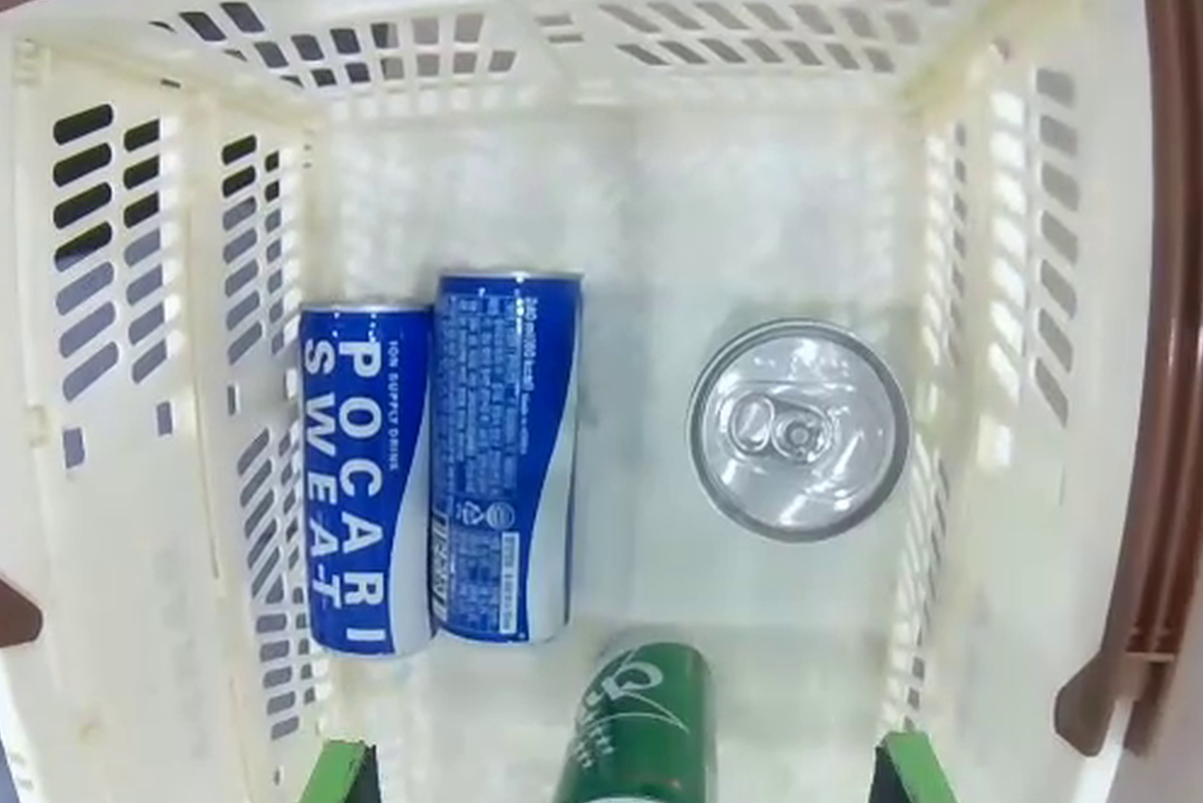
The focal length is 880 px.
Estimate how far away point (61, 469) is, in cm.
20.1
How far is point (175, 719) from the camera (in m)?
0.246
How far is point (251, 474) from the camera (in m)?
0.297
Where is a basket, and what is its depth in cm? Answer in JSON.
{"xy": [563, 57], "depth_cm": 24.0}
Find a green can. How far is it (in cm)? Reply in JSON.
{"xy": [636, 784], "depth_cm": 24.2}
